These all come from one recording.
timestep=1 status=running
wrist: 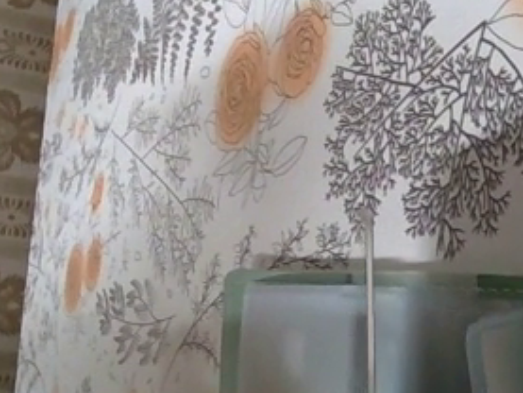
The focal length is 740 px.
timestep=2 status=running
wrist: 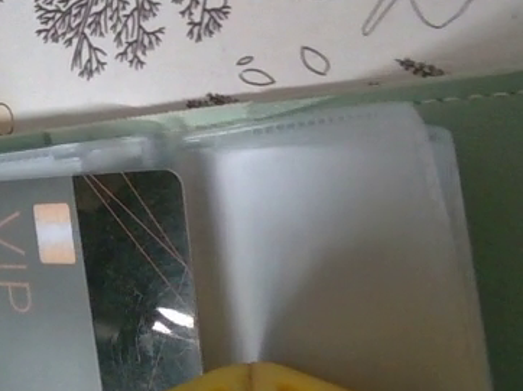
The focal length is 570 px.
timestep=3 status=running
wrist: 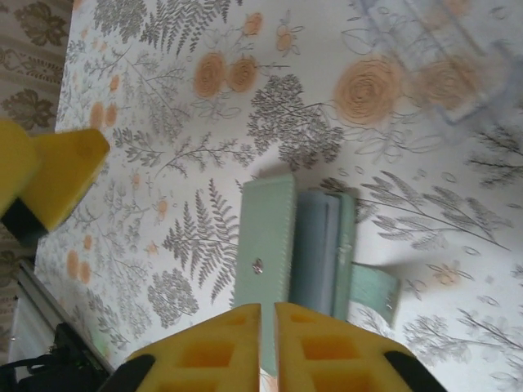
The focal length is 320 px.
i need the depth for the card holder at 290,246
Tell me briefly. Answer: The card holder at 290,246 sits about 0.170 meters away.
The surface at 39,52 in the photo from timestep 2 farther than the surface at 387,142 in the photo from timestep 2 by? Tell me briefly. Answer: Just about 0.032 meters.
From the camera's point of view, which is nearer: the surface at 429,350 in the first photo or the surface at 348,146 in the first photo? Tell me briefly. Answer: The surface at 429,350 in the first photo is the nearer one.
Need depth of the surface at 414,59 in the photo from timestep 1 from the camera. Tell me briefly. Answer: Around 0.165 meters.
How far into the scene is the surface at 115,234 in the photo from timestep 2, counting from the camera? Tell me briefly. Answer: Roughly 0.102 meters.
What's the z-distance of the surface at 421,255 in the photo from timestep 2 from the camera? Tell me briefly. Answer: Roughly 0.080 meters.
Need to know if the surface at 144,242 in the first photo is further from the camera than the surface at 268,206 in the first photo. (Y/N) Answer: Y
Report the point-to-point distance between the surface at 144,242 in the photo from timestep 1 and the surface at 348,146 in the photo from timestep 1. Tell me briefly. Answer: They're about 0.157 meters apart.
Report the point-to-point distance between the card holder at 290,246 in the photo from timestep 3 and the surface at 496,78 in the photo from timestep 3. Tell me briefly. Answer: They're about 0.128 meters apart.
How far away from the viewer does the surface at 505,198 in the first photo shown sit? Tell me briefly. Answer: 0.133 meters from the camera.
